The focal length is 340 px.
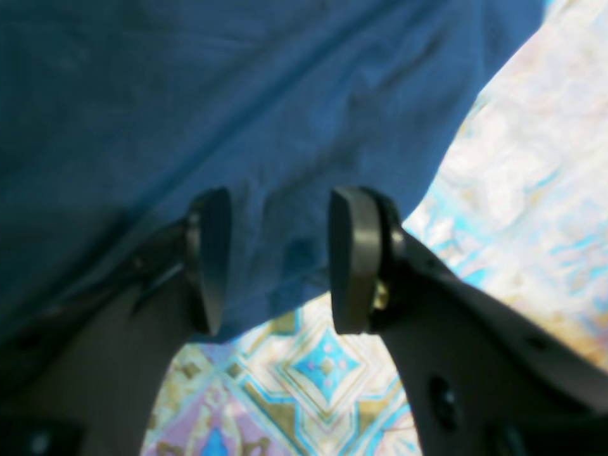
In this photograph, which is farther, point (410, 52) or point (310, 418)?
point (410, 52)

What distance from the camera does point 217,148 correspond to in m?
0.191

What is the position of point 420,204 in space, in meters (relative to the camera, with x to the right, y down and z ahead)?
(0.075, -0.015, 0.226)

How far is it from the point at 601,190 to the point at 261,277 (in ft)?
0.801

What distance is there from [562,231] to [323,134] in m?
0.176

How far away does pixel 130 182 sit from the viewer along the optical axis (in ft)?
0.579

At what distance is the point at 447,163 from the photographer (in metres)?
0.234

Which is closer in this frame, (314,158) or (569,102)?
(314,158)

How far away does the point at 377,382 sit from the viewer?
198mm

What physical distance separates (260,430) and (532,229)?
0.696 feet

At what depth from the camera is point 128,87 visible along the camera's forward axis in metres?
0.194

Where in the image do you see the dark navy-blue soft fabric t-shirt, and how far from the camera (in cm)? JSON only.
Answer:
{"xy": [165, 126], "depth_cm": 18.6}

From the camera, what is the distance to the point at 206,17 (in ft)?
0.708

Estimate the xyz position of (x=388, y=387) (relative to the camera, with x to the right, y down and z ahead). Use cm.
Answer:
(4.8, 9.2, 19.8)

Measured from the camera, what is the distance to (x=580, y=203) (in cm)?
24.2

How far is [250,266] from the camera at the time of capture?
19.8 centimetres

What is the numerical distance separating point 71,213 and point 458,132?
0.239 meters

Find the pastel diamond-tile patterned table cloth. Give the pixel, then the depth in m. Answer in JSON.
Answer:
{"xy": [562, 190], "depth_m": 0.242}
